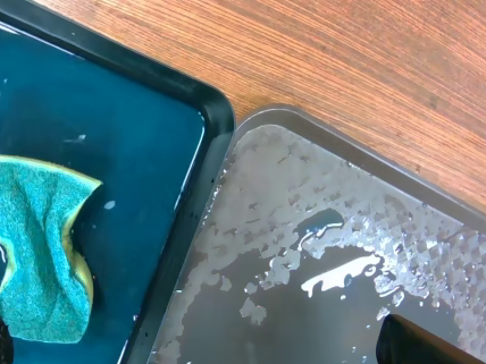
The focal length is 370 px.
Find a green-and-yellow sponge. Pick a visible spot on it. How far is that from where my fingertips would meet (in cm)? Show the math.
Where the fingertips would meet: at (190, 335), depth ≈ 9.5 cm
Green-and-yellow sponge: at (33, 193), depth ≈ 22.1 cm
Forward = object depth - fingertip depth = 22.1 - 9.5 = 12.6 cm
Right of the fingertips ≈ -9.6 cm
Down from the fingertips ≈ -4.1 cm
Distance = sqrt(forward^2 + right^2 + down^2) = sqrt(12.6^2 + (-9.6)^2 + (-4.1)^2) = 16.4 cm
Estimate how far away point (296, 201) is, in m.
0.306
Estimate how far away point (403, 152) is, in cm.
33.3
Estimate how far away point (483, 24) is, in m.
0.338
